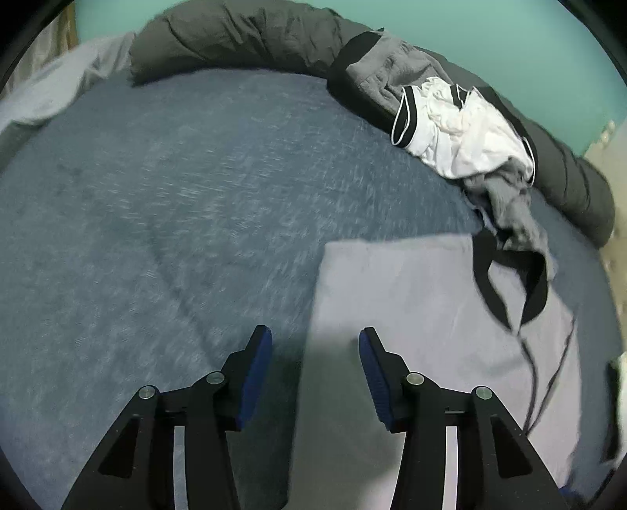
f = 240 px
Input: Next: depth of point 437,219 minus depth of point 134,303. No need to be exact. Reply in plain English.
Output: 124 mm more distance.
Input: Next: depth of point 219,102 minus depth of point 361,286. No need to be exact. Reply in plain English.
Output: 134 mm more distance.
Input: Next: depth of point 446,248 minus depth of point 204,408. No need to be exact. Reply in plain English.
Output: 156 mm more distance.
